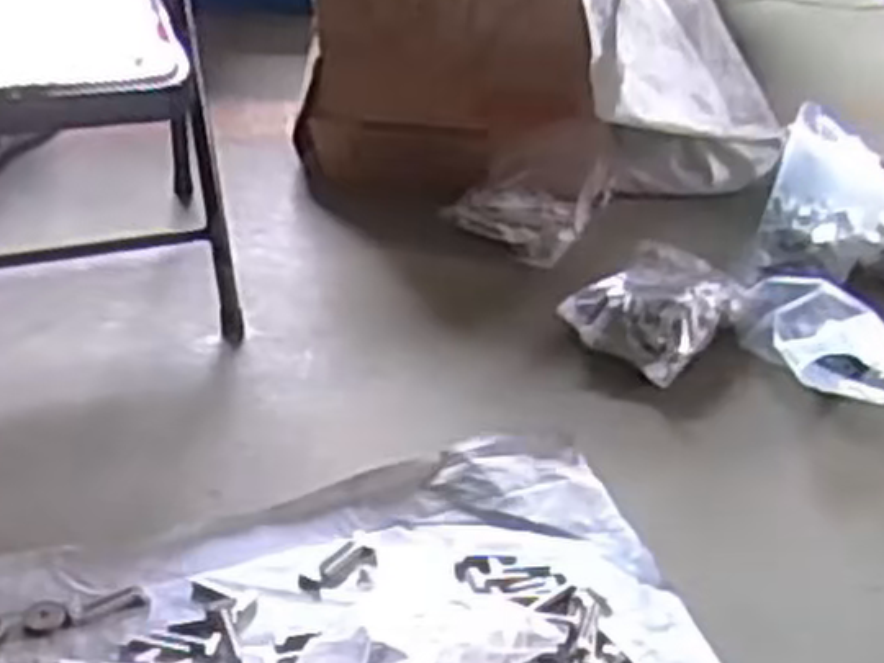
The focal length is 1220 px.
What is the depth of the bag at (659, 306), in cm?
126.4
